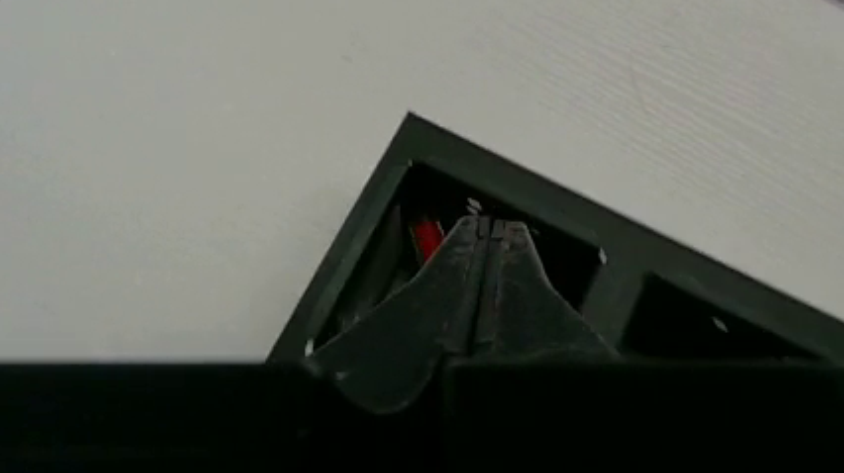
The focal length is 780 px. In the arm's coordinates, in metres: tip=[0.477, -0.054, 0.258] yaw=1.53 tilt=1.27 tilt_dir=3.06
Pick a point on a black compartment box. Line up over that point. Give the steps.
Black compartment box: pixel (664, 301)
Going straight down, the gripper lands at: (438, 371)
Error right in the image ≈ 0.076 m
Error up in the image ≈ 0.014 m
Image right, in the arm's axes = (cos(yaw), sin(yaw)) = (cos(1.53), sin(1.53)) = (0.041, 0.999)
Image up, in the arm's axes = (-sin(yaw), cos(yaw)) = (-0.999, 0.041)
Move = error right × image right + error up × image up = 0.076 × (0.041, 0.999) + 0.014 × (-0.999, 0.041) = (-0.011, 0.076) m
New position = tip + move = (0.477, -0.054) + (-0.011, 0.076) = (0.466, 0.022) m
Distance to move = √((-0.011)² + 0.076²) = 0.077 m
Lined up to begin with (within 0.02 m)? 0.077 ≥ 0.02, so no
